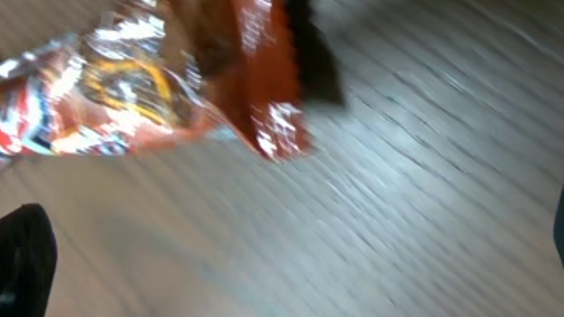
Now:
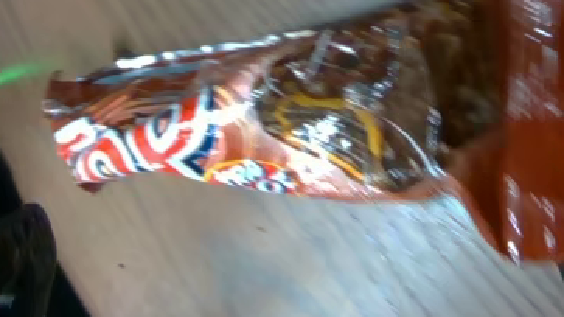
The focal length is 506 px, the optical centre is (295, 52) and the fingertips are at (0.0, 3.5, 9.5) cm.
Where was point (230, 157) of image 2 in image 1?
[67, 127]
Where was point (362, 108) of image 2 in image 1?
[149, 63]
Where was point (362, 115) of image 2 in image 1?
[150, 69]
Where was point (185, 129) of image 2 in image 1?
[23, 111]
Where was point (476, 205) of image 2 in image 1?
[234, 123]
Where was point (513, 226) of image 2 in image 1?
[264, 135]
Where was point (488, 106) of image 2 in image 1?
[225, 43]
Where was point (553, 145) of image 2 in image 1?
[277, 65]
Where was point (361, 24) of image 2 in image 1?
out of view
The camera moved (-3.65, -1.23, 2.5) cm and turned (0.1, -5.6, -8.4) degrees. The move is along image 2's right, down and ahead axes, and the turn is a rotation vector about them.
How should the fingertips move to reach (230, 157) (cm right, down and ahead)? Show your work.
In image 1: (67, 127)
Lens distortion: small
Corrected for the turn = (67, 127) rotated by (-0.1, 5.6, 8.4) degrees = (116, 96)
Parallax in x = 116 − 230 = -114 px
Pixels from centre = 116 − 295 = -179 px
Depth = (focal length × move right − pixels from centre × move ahead) / parallax = (506 × (-3.65) − (-179) × 2.5) / (-114) = (-1846.9 − (-447.5)) / (-114) = -1399.4 / (-114) = 12.3 cm
Right of the camera = (x − centre x) × depth / focal length = (230 − 295) × 12.3 / 506 = -1.6 cm
Down from the camera = (y − centre y) × depth / focal length = (157 − 52) × 12.3 / 506 = 2.6 cm
From the fingertips = (right, down, depth) − fingertips = (-1.6, 2.6, 12.3) − (0.0, 3.5, 9.5) = (-1.6, -0.9, 2.8) cm
Between the fingers? no
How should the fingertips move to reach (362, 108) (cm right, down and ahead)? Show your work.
In image 1: (149, 63)
Lens distortion: small
Corrected for the turn = (149, 63) rotated by (-0.1, 5.6, 8.4) degrees = (201, 46)
Parallax in x = 201 − 362 = -161 px
Pixels from centre = 201 − 295 = -94 px
Depth = (focal length × move right − pixels from centre × move ahead) / parallax = (506 × (-3.65) − (-94) × 2.5) / (-161) = (-1846.9 − (-235)) / (-161) = -1611.9 / (-161) = 10.0 cm
Right of the camera = (x − centre x) × depth / focal length = (362 − 295) × 10.0 / 506 = 1.3 cm
Down from the camera = (y − centre y) × depth / focal length = (108 − 52) × 10.0 / 506 = 1.1 cm
From the fingertips = (right, down, depth) − fingertips = (1.3, 1.1, 10.0) − (0.0, 3.5, 9.5) = (1.3, -2.4, 0.5) cm
Between the fingers? no
